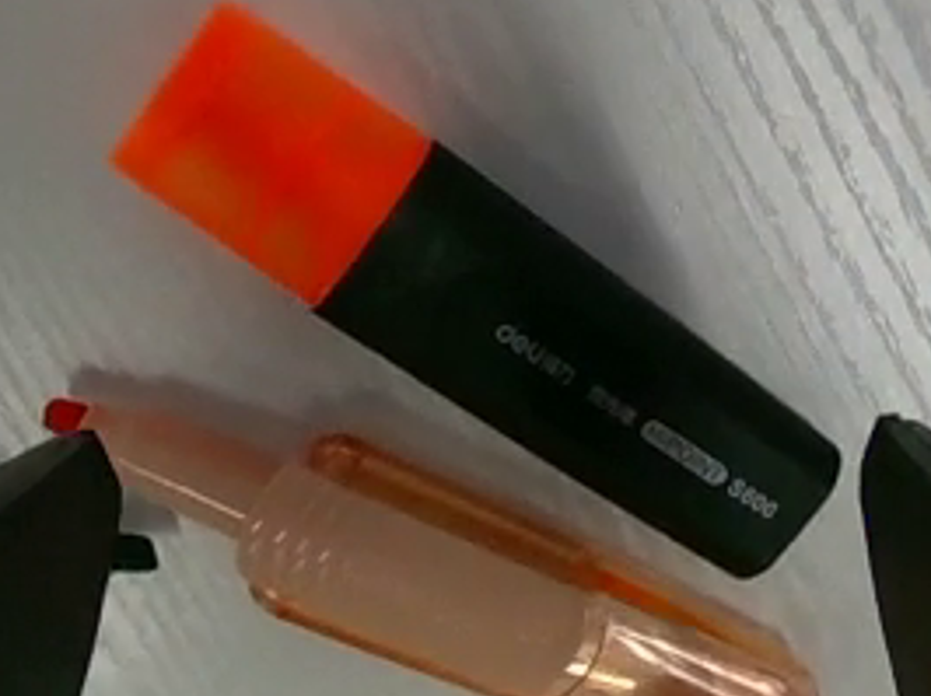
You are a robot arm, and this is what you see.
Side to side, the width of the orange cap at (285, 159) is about 32 mm.
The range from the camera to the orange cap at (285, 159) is 172 mm.
